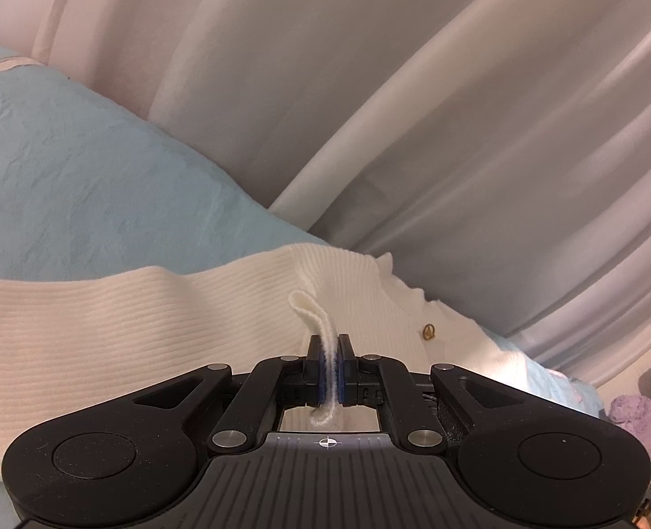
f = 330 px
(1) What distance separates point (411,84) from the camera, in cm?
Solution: 24.6 centimeters
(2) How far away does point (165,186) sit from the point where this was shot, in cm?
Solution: 22.9 centimeters
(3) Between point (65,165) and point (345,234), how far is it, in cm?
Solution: 31.9 centimeters
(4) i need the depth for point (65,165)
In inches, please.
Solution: 6.9 inches
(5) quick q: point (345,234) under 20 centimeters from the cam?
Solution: no
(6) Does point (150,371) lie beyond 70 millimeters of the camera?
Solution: yes
